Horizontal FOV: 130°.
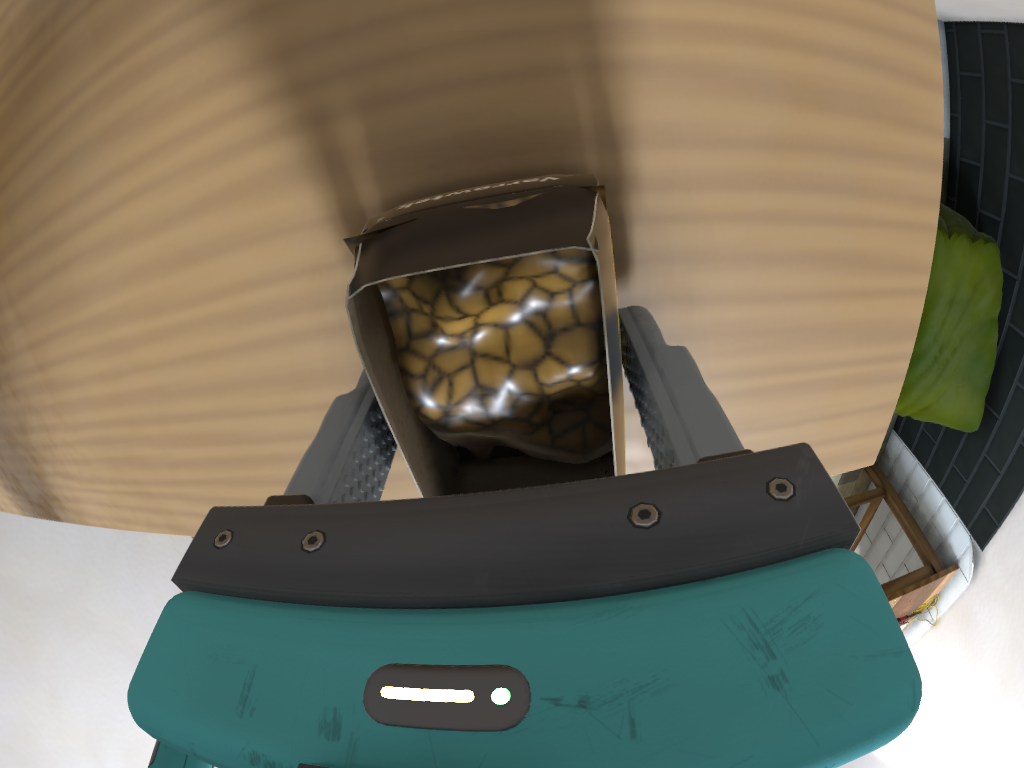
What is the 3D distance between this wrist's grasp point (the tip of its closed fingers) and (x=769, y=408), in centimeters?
12.8

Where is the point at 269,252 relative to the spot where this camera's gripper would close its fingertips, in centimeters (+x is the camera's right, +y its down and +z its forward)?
(-9.4, -3.9, 0.0)

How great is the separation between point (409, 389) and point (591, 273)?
67 mm

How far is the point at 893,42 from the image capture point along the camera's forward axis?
92 millimetres

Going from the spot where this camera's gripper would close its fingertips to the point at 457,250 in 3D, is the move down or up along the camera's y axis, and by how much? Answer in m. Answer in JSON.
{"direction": "up", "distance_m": 0.017}

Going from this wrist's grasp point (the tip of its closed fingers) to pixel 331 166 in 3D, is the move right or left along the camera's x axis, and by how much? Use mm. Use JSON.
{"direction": "left", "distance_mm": 62}

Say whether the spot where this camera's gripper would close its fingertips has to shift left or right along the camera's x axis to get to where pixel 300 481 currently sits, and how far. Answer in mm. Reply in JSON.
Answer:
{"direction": "left", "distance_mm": 49}

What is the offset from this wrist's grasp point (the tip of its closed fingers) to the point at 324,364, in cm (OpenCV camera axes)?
(-7.9, 0.3, 2.8)

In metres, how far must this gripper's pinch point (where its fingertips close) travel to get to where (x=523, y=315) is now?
0.018

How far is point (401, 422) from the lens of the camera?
0.126m

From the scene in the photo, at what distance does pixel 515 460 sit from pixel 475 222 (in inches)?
4.40

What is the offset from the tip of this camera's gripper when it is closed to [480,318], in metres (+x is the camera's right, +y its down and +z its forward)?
(-0.009, -0.008, -0.016)

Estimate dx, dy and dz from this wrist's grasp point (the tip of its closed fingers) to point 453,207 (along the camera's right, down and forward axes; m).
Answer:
(-0.015, -0.034, -0.043)

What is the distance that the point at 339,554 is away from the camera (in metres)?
0.061

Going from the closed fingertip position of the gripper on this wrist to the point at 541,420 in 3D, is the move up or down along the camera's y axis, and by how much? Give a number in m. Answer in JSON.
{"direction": "down", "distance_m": 0.025}

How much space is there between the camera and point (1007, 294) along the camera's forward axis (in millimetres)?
615

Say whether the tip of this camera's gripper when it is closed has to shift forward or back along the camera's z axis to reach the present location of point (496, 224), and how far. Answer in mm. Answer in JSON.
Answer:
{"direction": "back", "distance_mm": 54}

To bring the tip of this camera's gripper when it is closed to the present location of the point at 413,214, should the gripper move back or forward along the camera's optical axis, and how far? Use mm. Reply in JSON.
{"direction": "back", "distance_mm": 41}

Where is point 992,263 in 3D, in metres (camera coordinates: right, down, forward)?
(1.103, -0.277, 0.583)

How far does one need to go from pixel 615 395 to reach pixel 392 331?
0.073 metres
